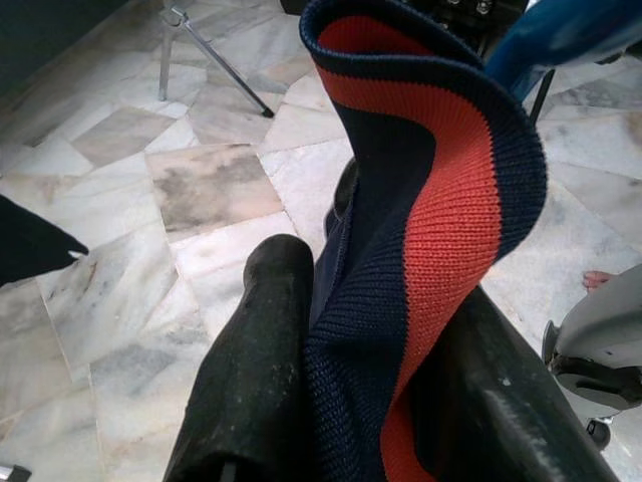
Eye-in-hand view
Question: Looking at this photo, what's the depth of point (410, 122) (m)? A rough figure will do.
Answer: The camera is separated from point (410, 122) by 0.06 meters.

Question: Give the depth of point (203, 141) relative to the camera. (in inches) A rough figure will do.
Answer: Measured from the camera, point (203, 141) is 50 inches away.

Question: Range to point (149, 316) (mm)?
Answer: Point (149, 316) is at a depth of 950 millimeters.

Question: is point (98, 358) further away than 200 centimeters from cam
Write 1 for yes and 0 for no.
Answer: 0

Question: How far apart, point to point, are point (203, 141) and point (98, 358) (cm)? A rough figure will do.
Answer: Point (203, 141) and point (98, 358) are 70 centimeters apart.

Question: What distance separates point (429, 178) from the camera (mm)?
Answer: Point (429, 178) is at a depth of 62 millimeters.

